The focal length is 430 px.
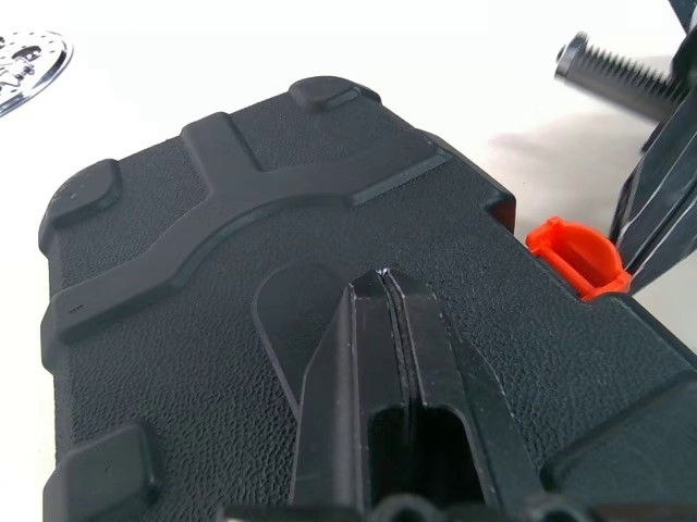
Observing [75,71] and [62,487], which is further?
[75,71]

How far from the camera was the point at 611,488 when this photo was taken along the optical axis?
0.239ft

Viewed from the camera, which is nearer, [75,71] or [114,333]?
[114,333]

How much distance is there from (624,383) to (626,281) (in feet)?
0.12

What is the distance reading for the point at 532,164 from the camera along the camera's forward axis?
0.640 ft

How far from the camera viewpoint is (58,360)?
116 millimetres

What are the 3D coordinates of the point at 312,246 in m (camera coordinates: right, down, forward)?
(-0.010, -0.005, 0.121)

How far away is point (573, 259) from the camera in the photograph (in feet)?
0.38

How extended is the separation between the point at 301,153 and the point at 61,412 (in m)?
0.10

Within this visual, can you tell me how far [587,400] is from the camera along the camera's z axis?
0.09m

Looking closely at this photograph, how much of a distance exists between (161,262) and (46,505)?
0.204 feet

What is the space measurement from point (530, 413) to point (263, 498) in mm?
54

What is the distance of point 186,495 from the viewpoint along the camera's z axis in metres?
0.09

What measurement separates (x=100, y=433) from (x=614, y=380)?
0.370 feet

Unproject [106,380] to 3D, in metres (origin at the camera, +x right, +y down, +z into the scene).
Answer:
(-0.060, 0.029, 0.106)

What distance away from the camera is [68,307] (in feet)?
0.40

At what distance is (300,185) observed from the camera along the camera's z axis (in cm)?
13.6

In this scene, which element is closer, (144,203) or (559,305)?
(559,305)

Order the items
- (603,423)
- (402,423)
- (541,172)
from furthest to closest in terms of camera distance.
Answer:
(541,172) → (603,423) → (402,423)

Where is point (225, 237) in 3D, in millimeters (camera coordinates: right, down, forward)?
(-37, -8, 131)

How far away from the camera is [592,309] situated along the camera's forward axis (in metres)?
0.10

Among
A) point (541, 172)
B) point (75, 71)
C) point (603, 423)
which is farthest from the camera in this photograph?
point (75, 71)
